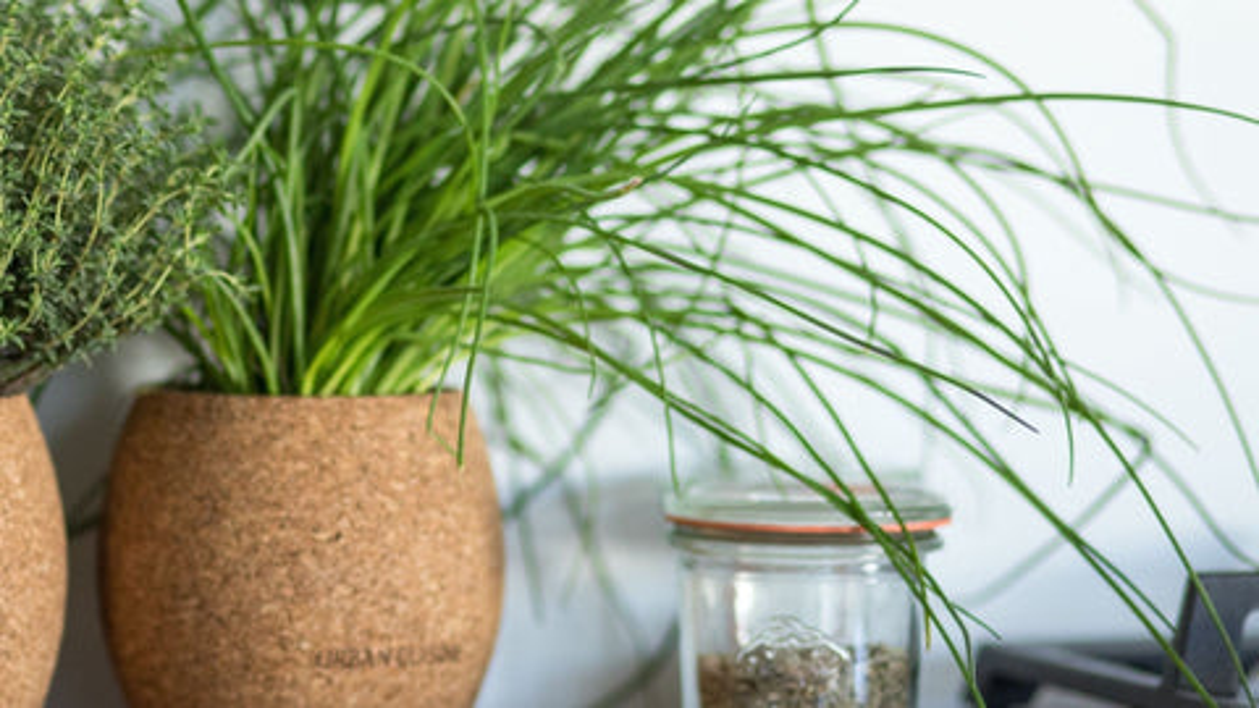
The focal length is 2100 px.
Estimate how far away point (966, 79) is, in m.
0.70
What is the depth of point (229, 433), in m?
0.60
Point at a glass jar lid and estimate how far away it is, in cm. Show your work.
Pixel: (801, 512)
Edges: (664, 510), (950, 512)
Size in the image = √((950 − 664)² + (512 − 510)²) = 286 px
Actual size ≈ 8.5 cm
Distance = focal length × actual size / size in the image = 2100 × 8.5 / 286 = 62.4 cm
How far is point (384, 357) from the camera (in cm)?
64.0
